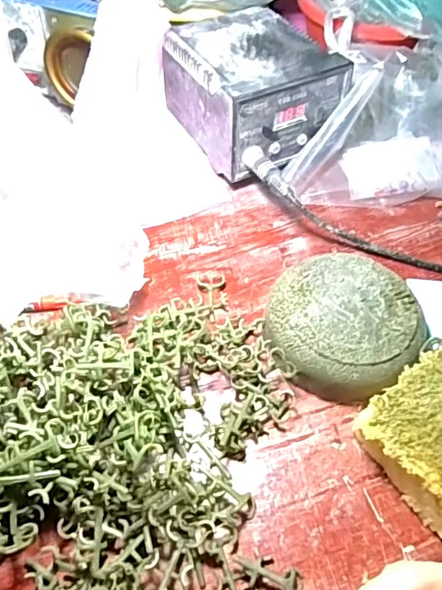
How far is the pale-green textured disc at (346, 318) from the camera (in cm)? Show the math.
Endpoints: (263, 328), (428, 328)
True size ~ 11.4 cm
Size in the image = 428 - 263 = 165 px
Focal length ~ 510 px
Distance from the camera = focal length * true size / size in the image = 510 * 11.4 / 165 = 35.2 cm
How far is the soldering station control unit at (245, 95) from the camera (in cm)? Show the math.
Endpoints: (163, 77), (351, 77)
True size ~ 17.2 cm
Size in the image = 351 - 163 = 188 px
Distance from the camera = focal length * true size / size in the image = 510 * 17.2 / 188 = 46.7 cm
